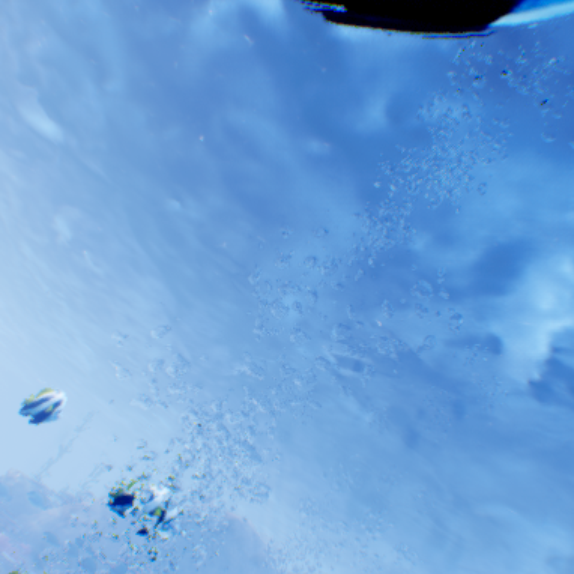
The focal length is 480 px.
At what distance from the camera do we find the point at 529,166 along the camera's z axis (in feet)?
29.4

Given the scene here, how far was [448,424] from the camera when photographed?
1496 centimetres

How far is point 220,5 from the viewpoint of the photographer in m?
10.7

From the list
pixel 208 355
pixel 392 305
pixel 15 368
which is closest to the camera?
pixel 392 305

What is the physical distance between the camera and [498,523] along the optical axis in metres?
16.9

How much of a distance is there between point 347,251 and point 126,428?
40085mm

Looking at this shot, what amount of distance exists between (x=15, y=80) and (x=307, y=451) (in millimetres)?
19211

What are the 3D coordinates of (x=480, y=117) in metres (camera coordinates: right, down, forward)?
(3.39, -2.90, 8.99)

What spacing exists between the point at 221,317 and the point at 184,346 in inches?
204

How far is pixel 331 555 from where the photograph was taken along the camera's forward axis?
32372 millimetres

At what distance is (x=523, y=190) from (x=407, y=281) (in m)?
3.70

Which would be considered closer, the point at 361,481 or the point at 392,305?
the point at 392,305

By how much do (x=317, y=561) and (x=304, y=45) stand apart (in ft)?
121

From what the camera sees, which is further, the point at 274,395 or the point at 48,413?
the point at 274,395

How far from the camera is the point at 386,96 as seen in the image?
32.1 ft

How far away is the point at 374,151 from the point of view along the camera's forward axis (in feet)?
34.9

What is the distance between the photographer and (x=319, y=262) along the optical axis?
13.8m

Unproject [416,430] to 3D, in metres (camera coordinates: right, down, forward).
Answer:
(4.47, 5.01, 16.20)

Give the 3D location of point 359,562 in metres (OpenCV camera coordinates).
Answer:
(4.76, 18.09, 29.60)

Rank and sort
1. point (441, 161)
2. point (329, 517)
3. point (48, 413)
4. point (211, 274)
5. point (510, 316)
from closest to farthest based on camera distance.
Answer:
1. point (48, 413)
2. point (441, 161)
3. point (510, 316)
4. point (211, 274)
5. point (329, 517)

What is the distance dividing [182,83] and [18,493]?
1824 centimetres

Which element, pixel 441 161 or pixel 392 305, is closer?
pixel 441 161

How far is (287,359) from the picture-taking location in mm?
18383
